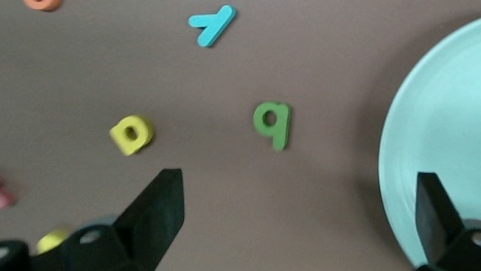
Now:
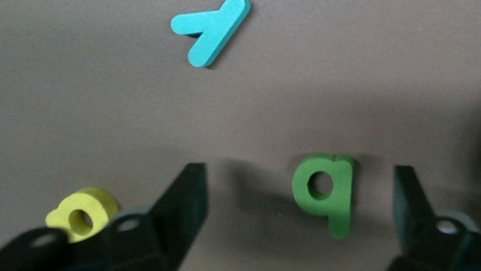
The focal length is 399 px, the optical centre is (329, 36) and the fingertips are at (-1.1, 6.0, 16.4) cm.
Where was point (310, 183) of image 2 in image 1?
[263, 117]
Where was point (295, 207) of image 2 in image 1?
[254, 131]
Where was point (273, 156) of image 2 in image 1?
[244, 101]
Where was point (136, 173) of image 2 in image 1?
[164, 108]
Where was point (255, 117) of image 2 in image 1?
[235, 78]
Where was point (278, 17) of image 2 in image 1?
[251, 20]
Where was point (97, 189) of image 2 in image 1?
[141, 115]
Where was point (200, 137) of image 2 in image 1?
[203, 88]
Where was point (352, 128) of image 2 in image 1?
[289, 87]
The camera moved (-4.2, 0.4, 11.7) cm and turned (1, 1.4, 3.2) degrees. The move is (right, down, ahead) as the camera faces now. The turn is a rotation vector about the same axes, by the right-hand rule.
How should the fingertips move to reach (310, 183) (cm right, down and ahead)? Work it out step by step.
Same point in image 1: (263, 117)
Lens distortion: small
Without the rotation = (263, 117) rotated by (-1, -1.4, -3.2) degrees = (258, 128)
Shift in y = 128 - 183 = -55 px
Pixels from centre = 128 - 36 = 92 px
Depth = (focal length * move down - pixels from centre * move ahead) / shift = (399 * 0.4 - 92 * 11.7) / (-55) = (159.6 - 1076.4) / (-55) = -916.8 / (-55) = 16.7 cm
Right of the camera = (x - centre x) * depth / focal length = (310 - 329) * 16.7 / 399 = -0.8 cm
Down from the camera = (y - centre y) * depth / focal length = (183 - 36) * 16.7 / 399 = 6.2 cm
From the fingertips = (right, down, depth) - fingertips = (-0.8, 6.2, 16.7) - (-1.1, 6.0, 16.4) = (0.3, 0.2, 0.3) cm
Would closing now pinch that exact spot? yes
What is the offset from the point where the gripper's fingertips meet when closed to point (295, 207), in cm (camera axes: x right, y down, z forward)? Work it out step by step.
Same point in image 1: (254, 131)
Lens distortion: small
Without the rotation = (254, 131) rotated by (-1, -1.4, -3.2) degrees = (249, 143)
Shift in y = 143 - 207 = -64 px
Pixels from centre = 143 - 36 = 107 px
Depth = (focal length * move down - pixels from centre * move ahead) / shift = (399 * 0.4 - 107 * 11.7) / (-64) = (159.6 - 1251.9) / (-64) = -1092.3 / (-64) = 17.1 cm
Right of the camera = (x - centre x) * depth / focal length = (295 - 329) * 17.1 / 399 = -1.5 cm
Down from the camera = (y - centre y) * depth / focal length = (207 - 36) * 17.1 / 399 = 7.3 cm
From the fingertips = (right, down, depth) - fingertips = (-1.5, 7.3, 17.1) - (-1.1, 6.0, 16.4) = (-0.4, 1.3, 0.7) cm
Would closing now pinch that exact spot? maybe
